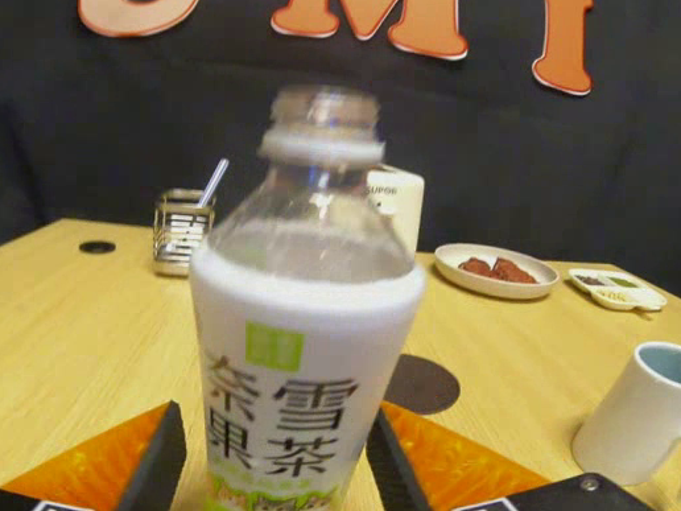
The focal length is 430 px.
Question: Determine whether the surface at (302, 470) or the surface at (60, 66) is closer to the camera.
Answer: Should be the surface at (302, 470).

Question: Where along the depth axis is the surface at (380, 130), counting from the camera? Round it.
Answer: Around 70 cm.

Question: 100 cm — is the surface at (1, 32) closer than that to the camera?
Answer: yep

Question: Farther one, the surface at (222, 374) or the surface at (3, 61)?
Answer: The farther one is the surface at (3, 61).

